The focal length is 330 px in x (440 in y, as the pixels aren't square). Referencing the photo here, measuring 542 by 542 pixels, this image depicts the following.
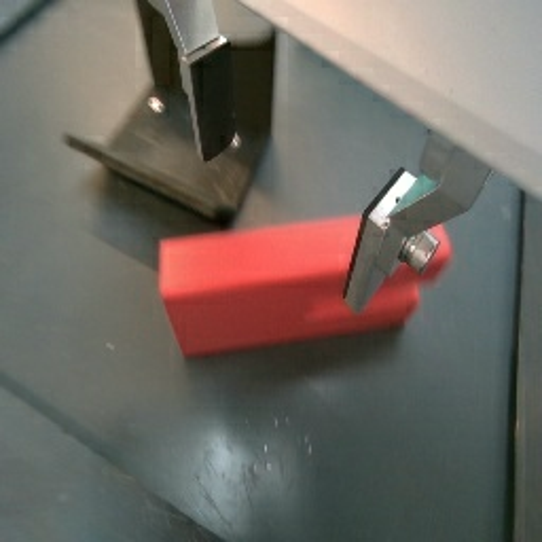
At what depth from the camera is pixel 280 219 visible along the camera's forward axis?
0.257 metres

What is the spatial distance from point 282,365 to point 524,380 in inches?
5.83

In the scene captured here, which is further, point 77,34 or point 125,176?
point 77,34

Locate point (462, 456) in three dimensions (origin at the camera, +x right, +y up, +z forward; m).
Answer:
(0.117, -0.082, 0.193)

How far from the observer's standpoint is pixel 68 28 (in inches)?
13.68

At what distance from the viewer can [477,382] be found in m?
0.211

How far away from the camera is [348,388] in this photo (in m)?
0.207

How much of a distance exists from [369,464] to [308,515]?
4.2 cm

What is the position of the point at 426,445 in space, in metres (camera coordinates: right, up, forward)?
(0.096, -0.078, 0.195)

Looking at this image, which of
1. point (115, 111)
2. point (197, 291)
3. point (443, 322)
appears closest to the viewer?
point (197, 291)

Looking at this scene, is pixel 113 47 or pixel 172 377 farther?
pixel 113 47

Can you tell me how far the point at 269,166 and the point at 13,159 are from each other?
0.214 meters

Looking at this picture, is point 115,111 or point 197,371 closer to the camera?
point 197,371

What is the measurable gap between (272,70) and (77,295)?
0.186m

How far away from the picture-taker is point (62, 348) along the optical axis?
0.692ft

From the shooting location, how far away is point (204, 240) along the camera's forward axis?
6.71 inches

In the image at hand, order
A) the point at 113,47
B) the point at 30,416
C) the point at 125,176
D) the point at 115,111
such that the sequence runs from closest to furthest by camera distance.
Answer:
1. the point at 30,416
2. the point at 125,176
3. the point at 115,111
4. the point at 113,47

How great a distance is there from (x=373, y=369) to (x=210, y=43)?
0.556 ft

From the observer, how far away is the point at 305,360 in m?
0.213

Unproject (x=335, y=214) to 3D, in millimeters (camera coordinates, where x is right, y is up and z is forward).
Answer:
(56, 33, 261)

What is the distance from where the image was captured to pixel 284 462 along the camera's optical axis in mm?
189

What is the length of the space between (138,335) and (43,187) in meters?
0.133

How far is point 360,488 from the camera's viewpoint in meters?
0.185
